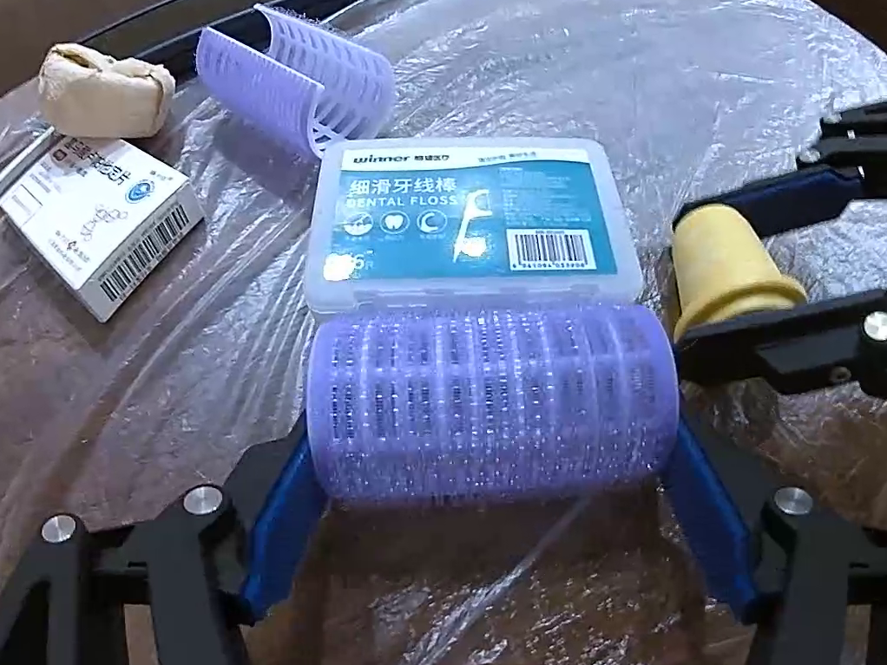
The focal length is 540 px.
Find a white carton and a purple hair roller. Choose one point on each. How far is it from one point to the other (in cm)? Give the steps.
White carton: pixel (101, 211), depth ≈ 13.0 cm
Purple hair roller: pixel (449, 403), depth ≈ 10.1 cm
Gap in the image plane ≈ 11.9 cm
Depth gap = 13.0 − 10.1 = 2.9 cm
Total distance = √(gap in the image plane² + depth gap²) = √(11.9² + 2.9²) = 12.2 cm
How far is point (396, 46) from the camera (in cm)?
21.3
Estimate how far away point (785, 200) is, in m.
0.145
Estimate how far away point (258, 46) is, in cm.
21.3
